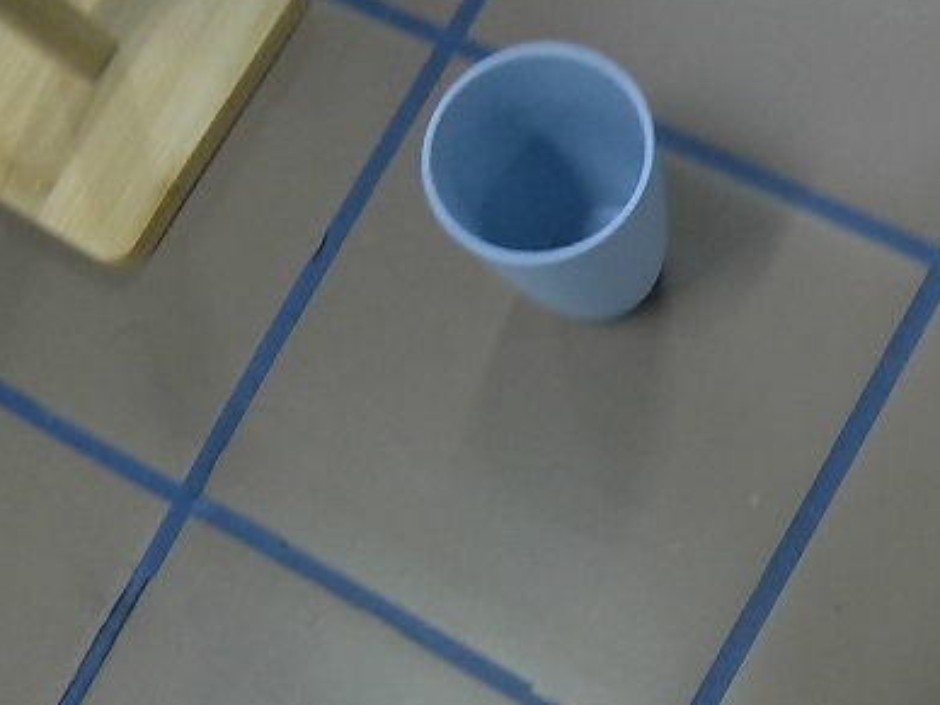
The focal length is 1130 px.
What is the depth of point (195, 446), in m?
0.50
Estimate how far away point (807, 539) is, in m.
0.45
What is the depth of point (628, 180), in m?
0.46
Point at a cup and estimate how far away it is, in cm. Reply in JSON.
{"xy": [546, 182], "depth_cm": 45.6}
